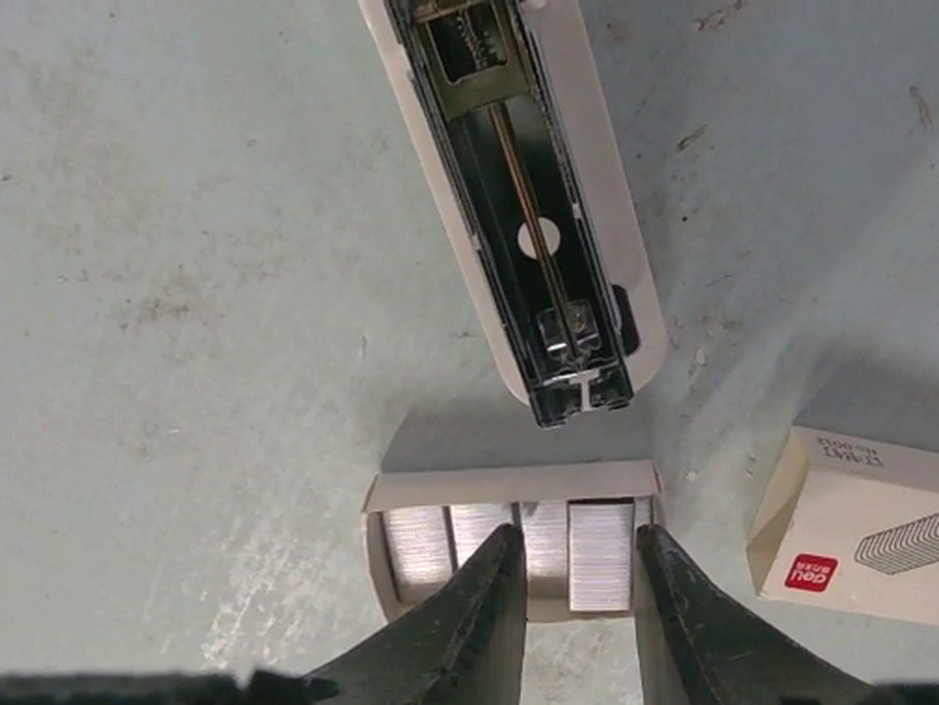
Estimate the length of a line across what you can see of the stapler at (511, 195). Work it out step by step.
True span: about 2.7 cm
Opposite edges: (444, 221), (618, 155)
Apparent span = sqrt((618 - 444)^2 + (221 - 155)^2) = 186 px
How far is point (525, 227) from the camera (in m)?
0.114
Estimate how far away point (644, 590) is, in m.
0.128
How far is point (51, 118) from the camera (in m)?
0.125
